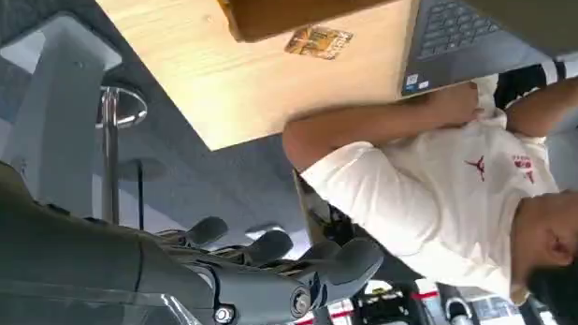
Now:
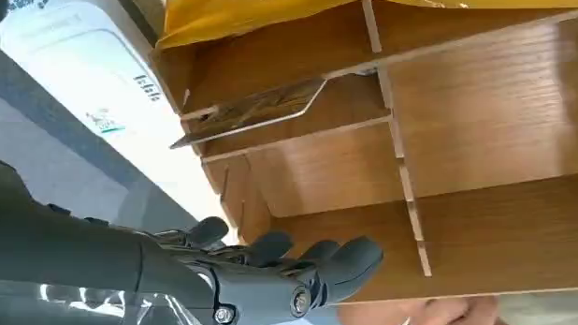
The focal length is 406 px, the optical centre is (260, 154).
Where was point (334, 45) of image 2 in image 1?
out of view
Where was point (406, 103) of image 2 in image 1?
out of view
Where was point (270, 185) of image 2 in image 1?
out of view
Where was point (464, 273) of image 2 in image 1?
out of view
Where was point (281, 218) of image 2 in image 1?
out of view
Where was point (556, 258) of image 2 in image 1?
out of view
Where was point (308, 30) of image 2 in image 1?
out of view
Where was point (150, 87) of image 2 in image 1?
out of view
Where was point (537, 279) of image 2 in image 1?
out of view
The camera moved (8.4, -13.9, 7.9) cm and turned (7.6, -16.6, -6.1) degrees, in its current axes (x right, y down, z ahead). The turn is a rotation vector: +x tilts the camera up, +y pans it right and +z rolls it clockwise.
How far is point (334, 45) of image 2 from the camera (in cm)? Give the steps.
Match in image 1: out of view, so can't triangulate
Depth: about 18.5 cm
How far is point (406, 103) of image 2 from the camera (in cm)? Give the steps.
Match in image 1: out of view, so can't triangulate
Depth: about 22.4 cm
